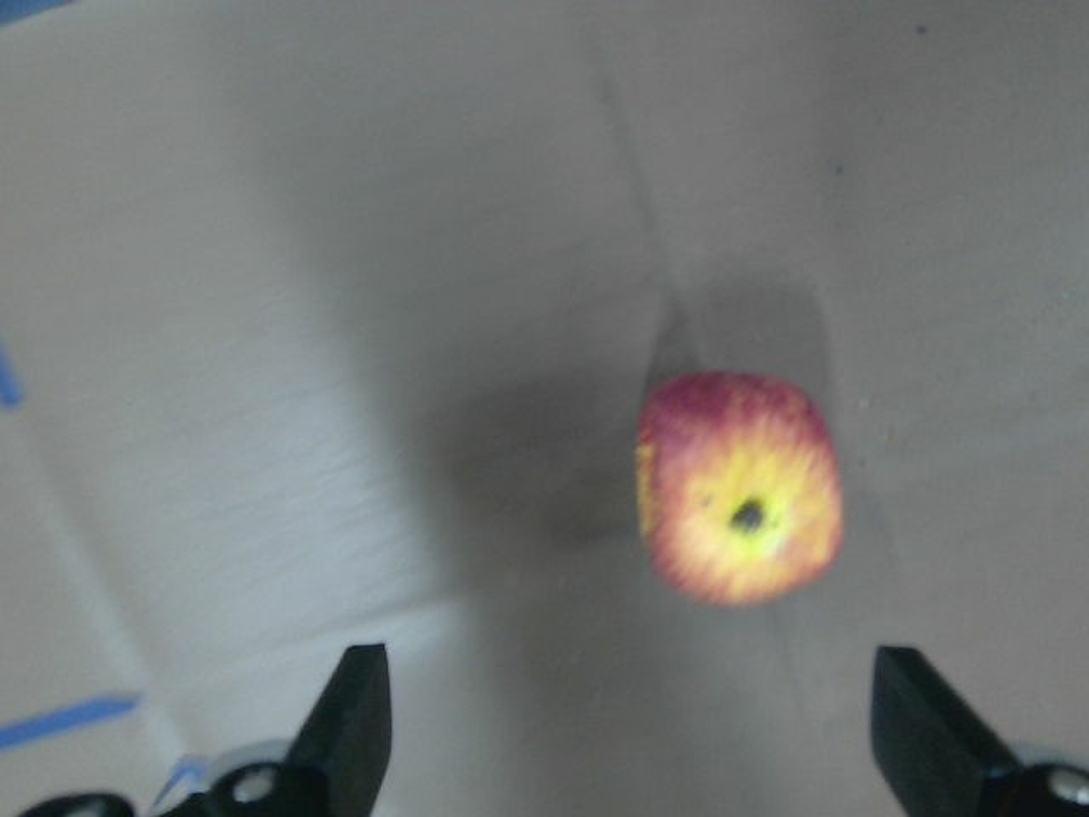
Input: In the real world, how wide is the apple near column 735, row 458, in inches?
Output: The apple near column 735, row 458: about 2.4 inches.
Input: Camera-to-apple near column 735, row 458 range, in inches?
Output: 9.2 inches or so.
